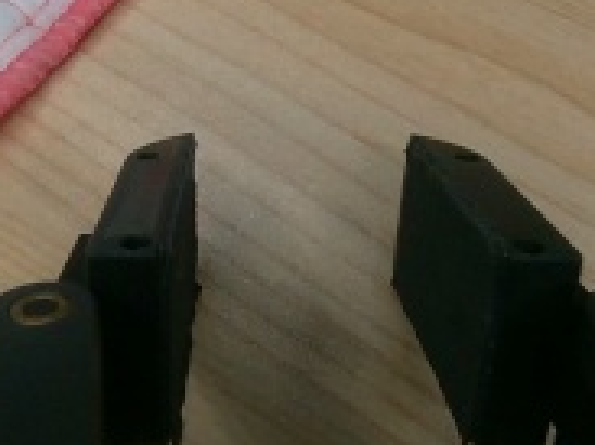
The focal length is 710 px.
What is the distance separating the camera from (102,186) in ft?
0.379

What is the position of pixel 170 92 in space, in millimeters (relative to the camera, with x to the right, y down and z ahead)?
(-23, -23, 124)

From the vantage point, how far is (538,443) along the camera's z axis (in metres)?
0.078

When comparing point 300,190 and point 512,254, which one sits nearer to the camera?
point 512,254

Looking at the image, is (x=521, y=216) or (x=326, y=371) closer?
(x=521, y=216)

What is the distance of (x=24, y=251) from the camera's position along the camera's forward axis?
110 millimetres

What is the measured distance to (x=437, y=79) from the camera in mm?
128

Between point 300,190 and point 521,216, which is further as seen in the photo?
point 300,190

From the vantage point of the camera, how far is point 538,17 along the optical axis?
0.135 metres

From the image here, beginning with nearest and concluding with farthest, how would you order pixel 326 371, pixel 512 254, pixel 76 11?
pixel 512 254 → pixel 326 371 → pixel 76 11

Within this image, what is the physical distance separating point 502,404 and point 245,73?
0.075 metres

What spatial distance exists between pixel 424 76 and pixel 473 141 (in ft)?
0.050

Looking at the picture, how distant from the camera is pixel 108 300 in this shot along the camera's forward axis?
0.068 m

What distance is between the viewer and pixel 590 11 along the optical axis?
13.7cm

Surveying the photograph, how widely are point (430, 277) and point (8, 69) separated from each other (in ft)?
0.275

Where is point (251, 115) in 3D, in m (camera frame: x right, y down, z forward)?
(-0.008, -0.019, 0.123)

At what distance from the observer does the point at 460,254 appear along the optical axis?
7.8 centimetres

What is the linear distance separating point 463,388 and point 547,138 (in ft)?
0.201

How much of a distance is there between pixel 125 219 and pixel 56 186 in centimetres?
4.8

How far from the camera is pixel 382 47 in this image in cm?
13.1

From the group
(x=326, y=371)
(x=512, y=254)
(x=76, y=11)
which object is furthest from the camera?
(x=76, y=11)

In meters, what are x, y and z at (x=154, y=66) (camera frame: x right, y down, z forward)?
(-0.026, -0.029, 0.126)
